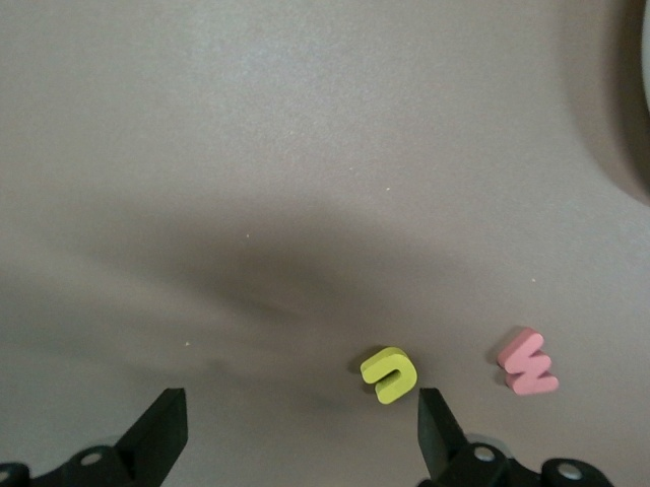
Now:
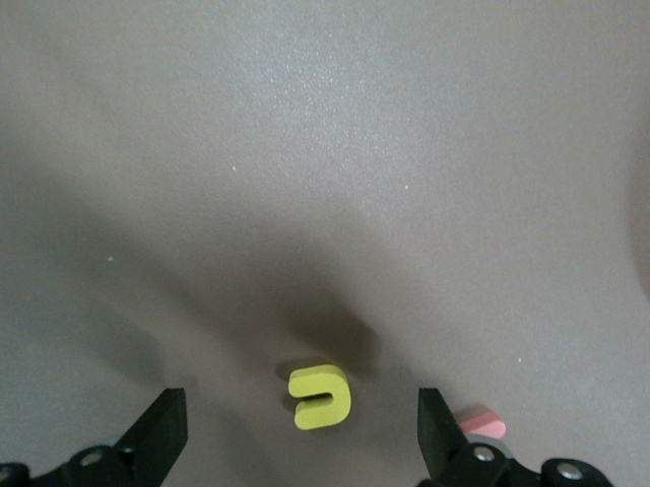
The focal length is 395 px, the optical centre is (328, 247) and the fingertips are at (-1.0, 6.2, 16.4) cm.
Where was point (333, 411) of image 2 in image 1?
[405, 381]
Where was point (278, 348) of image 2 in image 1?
[343, 352]
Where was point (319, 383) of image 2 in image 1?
[385, 365]
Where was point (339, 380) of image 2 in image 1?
[400, 357]
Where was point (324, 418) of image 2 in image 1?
[400, 389]
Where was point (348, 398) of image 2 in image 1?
[412, 367]
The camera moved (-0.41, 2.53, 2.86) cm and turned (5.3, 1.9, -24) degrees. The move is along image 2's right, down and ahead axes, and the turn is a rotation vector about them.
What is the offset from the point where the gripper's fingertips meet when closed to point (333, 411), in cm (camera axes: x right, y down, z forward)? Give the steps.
Same point in image 1: (405, 381)
Lens distortion: small
With the camera's turn undone = (405, 381) rotated by (-5.3, -1.9, 24) degrees = (324, 440)
Parallax in y = 440 − 411 = 29 px
Pixels from centre = 440 − 247 = 193 px
Depth = (focal length × move down − pixels from centre × move ahead) / parallax = (395 × 2.53 − 193 × 2.86) / 29 = (999.35 − 551.98) / 29 = 447.37 / 29 = 15.4 cm
Right of the camera = (x − centre x) × depth / focal length = (333 − 328) × 15.4 / 395 = 0.2 cm
Down from the camera = (y − centre y) × depth / focal length = (411 − 247) × 15.4 / 395 = 6.4 cm
Offset = (right, down, depth) − fingertips = (0.2, 6.4, 15.4) − (-1.0, 6.2, 16.4) = (1.2, 0.2, -1.0) cm
Between the fingers? yes
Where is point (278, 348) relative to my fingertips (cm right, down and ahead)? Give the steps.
Same point in image 1: (343, 352)
Lens distortion: small
With the camera's turn undone = (343, 352) rotated by (-5.3, -1.9, 24) degrees = (277, 385)
Parallax in y = 385 − 348 = 37 px
Pixels from centre = 385 − 247 = 138 px
Depth = (focal length × move down − pixels from centre × move ahead) / parallax = (395 × 2.53 − 138 × 2.86) / 37 = (999.35 − 394.68) / 37 = 604.67 / 37 = 16.3 cm
Right of the camera = (x − centre x) × depth / focal length = (278 − 328) × 16.3 / 395 = -2.1 cm
Down from the camera = (y − centre y) × depth / focal length = (348 − 247) × 16.3 / 395 = 4.2 cm
Offset = (right, down, depth) − fingertips = (-2.1, 4.2, 16.3) − (-1.0, 6.2, 16.4) = (-1.1, -2.0, -0.1) cm
Between the fingers? no
